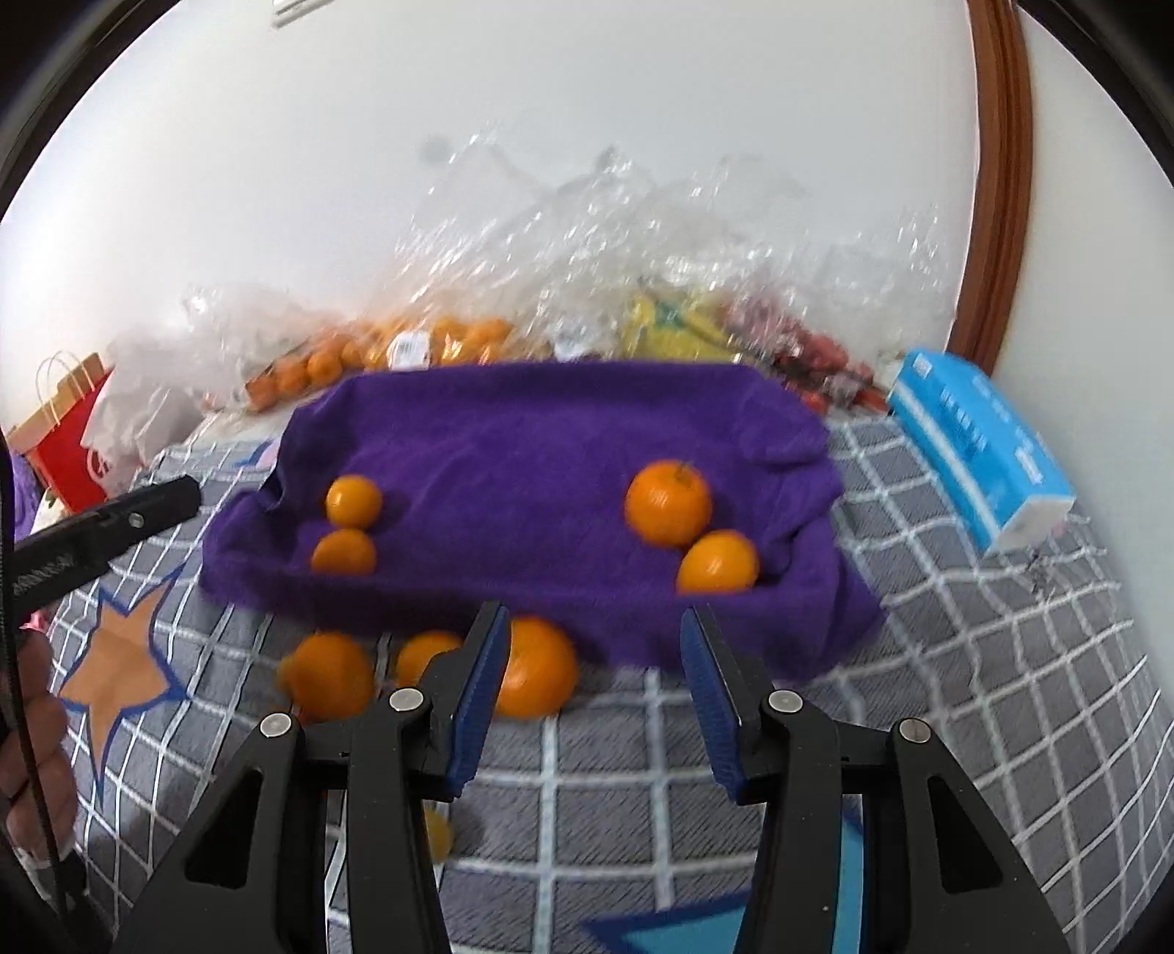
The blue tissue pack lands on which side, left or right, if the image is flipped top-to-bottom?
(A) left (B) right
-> B
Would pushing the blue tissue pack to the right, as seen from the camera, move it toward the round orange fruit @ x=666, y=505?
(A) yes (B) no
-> B
